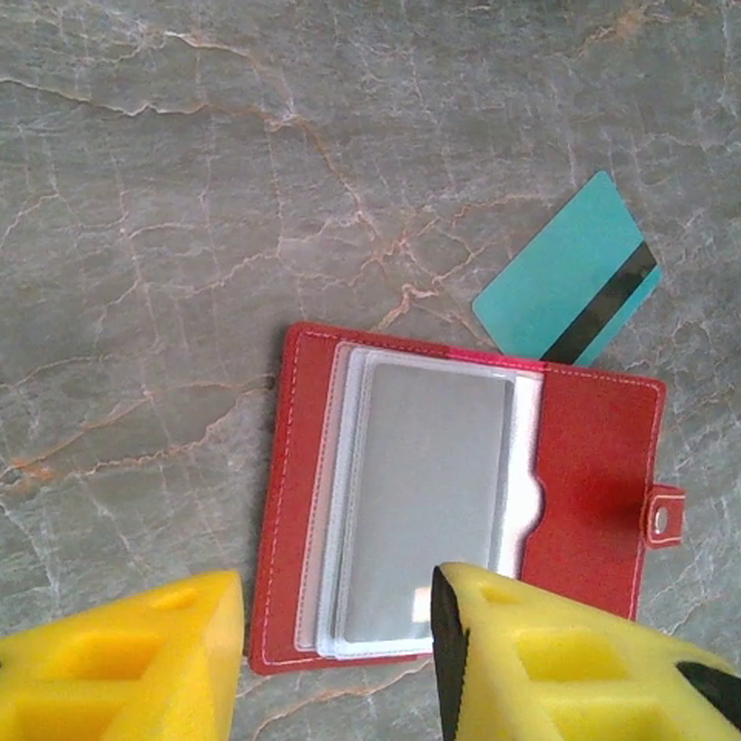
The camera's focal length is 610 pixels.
To push the teal card @ (567, 278) off the farther of the photo's left and right edges, which side of it do I poke, left or right?

right

From the camera's view, which side of the gripper is the teal card @ (567, 278) on, left or right?

right

